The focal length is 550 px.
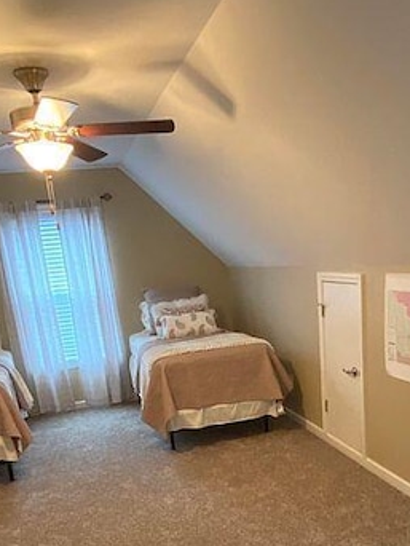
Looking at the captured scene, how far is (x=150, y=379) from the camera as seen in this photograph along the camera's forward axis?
13.7 ft

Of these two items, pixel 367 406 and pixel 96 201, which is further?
pixel 96 201

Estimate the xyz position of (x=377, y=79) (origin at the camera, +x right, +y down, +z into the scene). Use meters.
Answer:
(0.60, -0.62, 2.14)

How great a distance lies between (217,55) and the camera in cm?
285

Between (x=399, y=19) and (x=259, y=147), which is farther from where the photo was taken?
(x=259, y=147)

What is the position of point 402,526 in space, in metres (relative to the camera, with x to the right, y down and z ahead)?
(1.06, 1.35, 2.69)

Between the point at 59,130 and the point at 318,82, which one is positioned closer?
the point at 318,82

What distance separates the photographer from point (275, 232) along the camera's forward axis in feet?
13.8

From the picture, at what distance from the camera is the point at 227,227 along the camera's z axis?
4.96m

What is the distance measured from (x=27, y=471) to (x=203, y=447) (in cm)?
136

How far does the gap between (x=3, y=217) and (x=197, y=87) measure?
303 cm

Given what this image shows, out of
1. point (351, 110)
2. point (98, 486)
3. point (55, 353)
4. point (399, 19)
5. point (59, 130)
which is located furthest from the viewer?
point (55, 353)

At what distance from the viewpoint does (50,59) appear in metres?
2.95

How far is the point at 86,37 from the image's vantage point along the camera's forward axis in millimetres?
2735

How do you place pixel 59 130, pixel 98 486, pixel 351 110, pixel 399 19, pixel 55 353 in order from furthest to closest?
pixel 55 353
pixel 98 486
pixel 59 130
pixel 351 110
pixel 399 19

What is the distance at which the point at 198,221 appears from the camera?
18.0ft

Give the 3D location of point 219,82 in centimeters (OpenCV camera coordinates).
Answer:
(8, -87, 304)

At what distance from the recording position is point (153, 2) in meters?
2.48

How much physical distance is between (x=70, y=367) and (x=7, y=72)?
3336mm

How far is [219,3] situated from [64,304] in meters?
3.81

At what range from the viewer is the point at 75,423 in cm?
517

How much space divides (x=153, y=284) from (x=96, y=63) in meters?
3.18

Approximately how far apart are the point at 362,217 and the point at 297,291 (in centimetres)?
151
